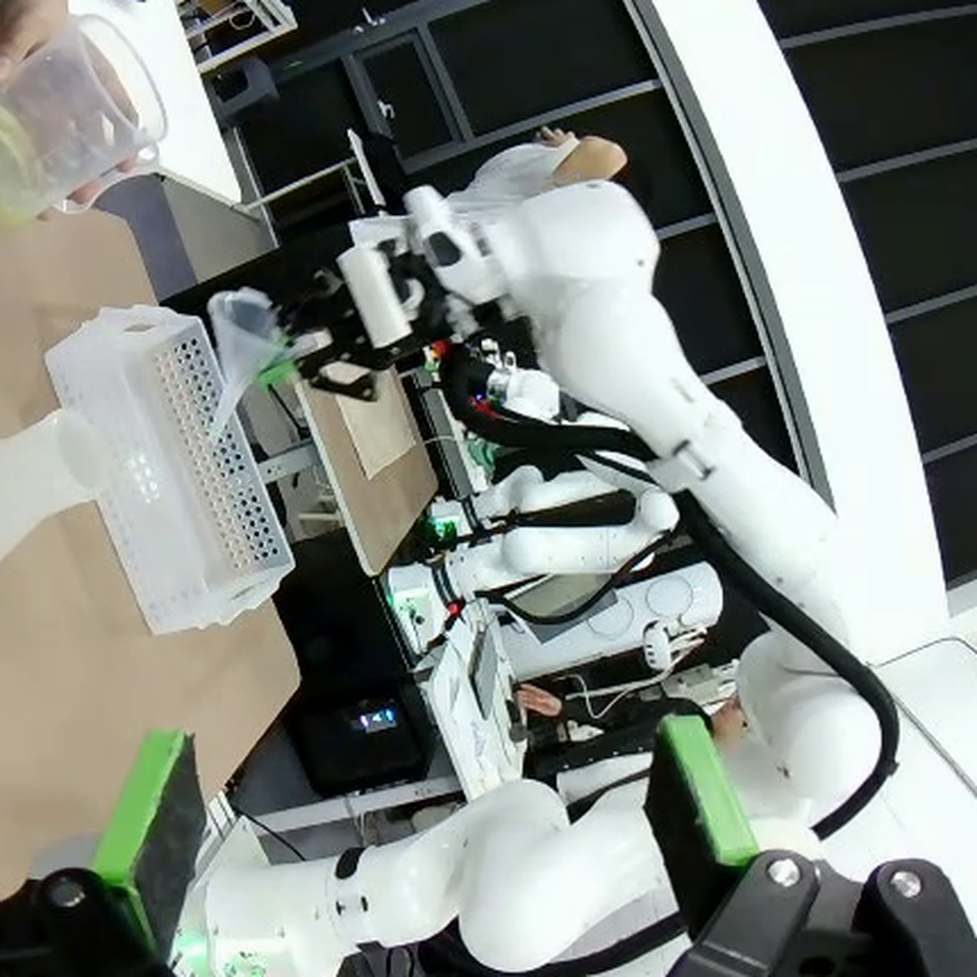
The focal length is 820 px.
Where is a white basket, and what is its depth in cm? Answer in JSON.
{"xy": [187, 512], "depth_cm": 82.7}
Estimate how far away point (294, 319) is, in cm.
68.5
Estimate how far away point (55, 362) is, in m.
0.65
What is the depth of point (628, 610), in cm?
294.6
